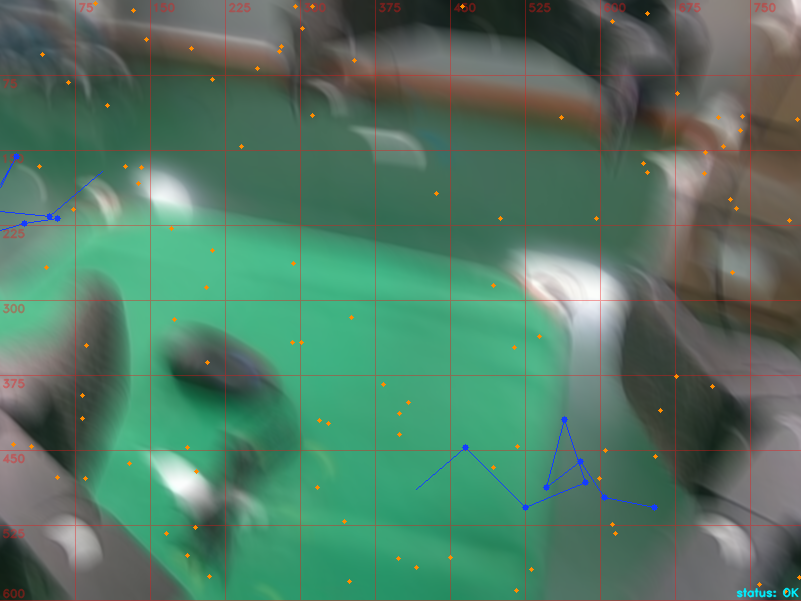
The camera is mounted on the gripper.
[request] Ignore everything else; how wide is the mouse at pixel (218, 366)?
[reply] 5.3 cm
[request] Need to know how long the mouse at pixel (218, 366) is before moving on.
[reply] 10.1 cm
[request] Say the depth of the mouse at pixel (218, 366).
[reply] 68.4 cm
